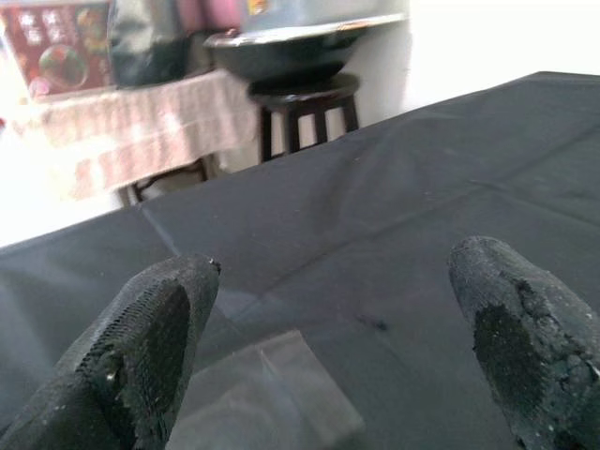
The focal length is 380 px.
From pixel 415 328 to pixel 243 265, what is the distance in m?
0.103

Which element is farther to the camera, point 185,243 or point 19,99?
point 19,99

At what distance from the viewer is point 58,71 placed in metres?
0.806

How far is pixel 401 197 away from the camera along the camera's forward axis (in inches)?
10.99

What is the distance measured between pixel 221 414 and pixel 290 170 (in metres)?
0.234

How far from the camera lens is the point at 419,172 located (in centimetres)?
31.5

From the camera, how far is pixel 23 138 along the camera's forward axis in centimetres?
79.5

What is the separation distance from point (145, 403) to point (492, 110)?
49.7 cm

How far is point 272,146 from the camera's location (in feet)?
3.253

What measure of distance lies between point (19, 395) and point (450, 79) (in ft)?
2.803

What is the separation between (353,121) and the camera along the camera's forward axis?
887 mm

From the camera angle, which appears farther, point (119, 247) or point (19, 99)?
point (19, 99)

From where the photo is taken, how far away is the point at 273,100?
0.821 meters

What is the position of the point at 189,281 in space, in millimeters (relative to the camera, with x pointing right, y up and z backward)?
(-24, -13, -82)

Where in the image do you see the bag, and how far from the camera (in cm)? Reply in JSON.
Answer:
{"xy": [263, 393], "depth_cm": 14.7}

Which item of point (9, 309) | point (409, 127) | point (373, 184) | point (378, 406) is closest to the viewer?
point (378, 406)

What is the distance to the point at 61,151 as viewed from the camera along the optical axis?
841 millimetres

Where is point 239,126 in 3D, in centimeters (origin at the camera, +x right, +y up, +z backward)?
(-17.2, 26.6, -104.9)
